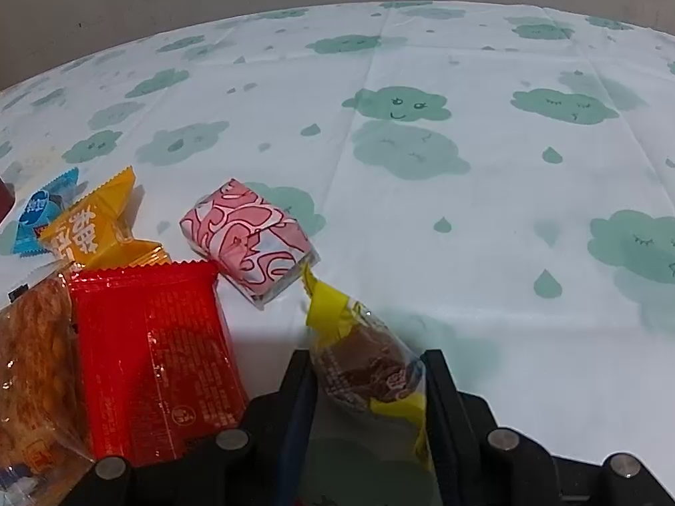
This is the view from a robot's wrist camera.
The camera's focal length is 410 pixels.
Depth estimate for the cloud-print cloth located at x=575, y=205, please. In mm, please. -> Approximately 171 mm.
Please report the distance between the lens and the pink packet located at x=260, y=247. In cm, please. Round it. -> It's 14 cm away.
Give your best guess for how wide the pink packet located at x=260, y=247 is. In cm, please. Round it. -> Close to 3 cm.
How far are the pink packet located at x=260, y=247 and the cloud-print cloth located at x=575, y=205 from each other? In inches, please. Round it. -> My estimate is 5 in.
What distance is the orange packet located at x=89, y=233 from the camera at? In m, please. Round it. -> Maybe 0.15 m.
